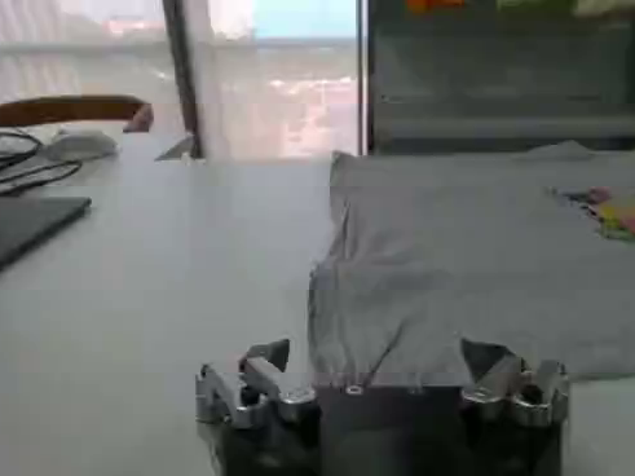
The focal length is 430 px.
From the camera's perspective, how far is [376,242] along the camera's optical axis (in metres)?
0.38

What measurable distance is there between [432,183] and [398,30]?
106.5cm

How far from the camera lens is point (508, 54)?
1.39m

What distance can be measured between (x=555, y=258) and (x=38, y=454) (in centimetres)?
36.3

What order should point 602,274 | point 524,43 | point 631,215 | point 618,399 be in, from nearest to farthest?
point 618,399, point 602,274, point 631,215, point 524,43

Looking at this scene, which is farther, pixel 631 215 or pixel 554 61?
pixel 554 61

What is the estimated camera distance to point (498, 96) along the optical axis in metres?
1.45

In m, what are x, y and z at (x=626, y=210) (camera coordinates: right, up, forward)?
(0.325, 0.029, 0.421)

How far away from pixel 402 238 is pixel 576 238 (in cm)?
15.8

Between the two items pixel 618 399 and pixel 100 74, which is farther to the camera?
pixel 100 74

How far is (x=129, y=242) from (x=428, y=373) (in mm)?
303

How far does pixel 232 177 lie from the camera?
1.900 ft

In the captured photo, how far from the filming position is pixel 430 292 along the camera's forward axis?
0.30 m

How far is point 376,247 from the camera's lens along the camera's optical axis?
0.37 metres

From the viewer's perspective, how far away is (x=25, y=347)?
0.28m

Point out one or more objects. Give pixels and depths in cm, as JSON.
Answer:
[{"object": "sleeve hem", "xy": [351, 351], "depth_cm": 25.2}]

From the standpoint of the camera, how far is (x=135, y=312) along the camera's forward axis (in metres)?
0.31

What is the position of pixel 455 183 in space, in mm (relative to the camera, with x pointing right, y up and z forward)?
(173, 69, 521)
